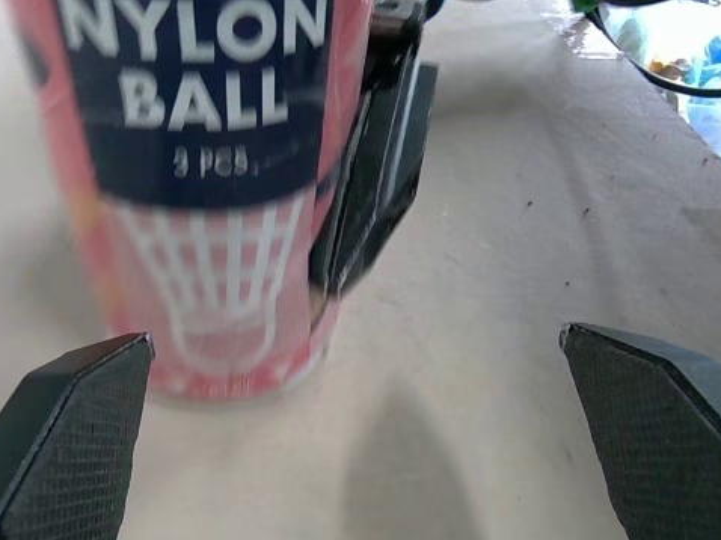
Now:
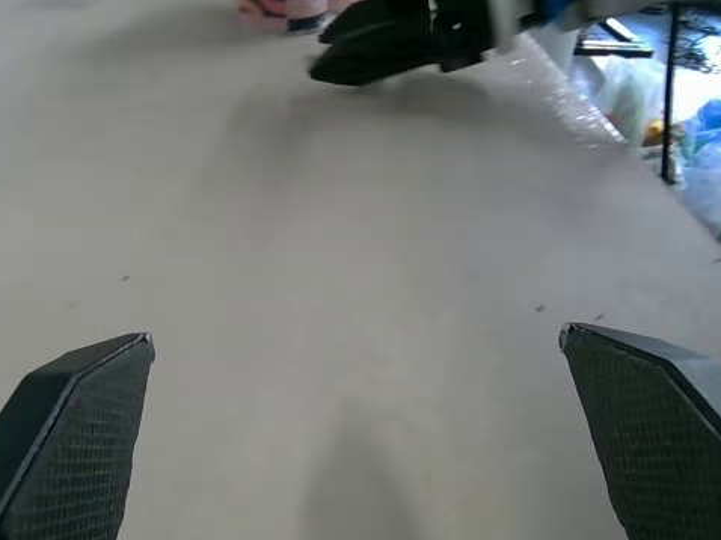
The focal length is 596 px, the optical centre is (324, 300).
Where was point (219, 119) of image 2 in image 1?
hidden
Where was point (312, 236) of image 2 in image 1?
hidden
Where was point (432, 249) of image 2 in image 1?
[424, 172]
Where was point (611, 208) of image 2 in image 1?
[611, 128]
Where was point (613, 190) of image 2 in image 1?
[613, 109]
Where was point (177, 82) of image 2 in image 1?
hidden
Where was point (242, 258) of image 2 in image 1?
hidden
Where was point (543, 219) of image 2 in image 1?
[540, 140]
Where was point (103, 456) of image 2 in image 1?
on the gripper
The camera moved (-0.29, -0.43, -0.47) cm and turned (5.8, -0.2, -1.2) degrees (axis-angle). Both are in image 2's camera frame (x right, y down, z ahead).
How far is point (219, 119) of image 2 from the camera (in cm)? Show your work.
In image 1: hidden, so can't triangulate
Estimated depth ≈ 30.9 cm
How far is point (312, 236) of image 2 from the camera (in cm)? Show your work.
In image 1: hidden, so can't triangulate
Estimated depth ≈ 21.9 cm
